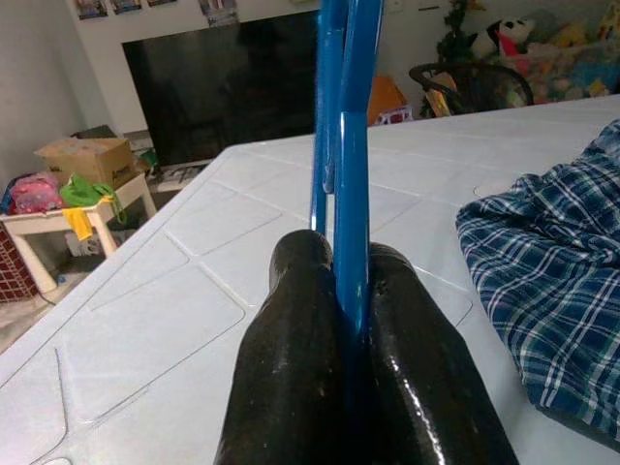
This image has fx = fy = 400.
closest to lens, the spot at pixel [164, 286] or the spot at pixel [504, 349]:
The spot at pixel [504, 349]
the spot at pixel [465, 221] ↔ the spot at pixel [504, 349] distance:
13.8 cm
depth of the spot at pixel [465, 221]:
31.3 cm
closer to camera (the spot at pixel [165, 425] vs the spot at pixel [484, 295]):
The spot at pixel [165, 425]
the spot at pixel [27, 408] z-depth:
21.1 cm
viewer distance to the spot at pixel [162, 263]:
34.7 cm
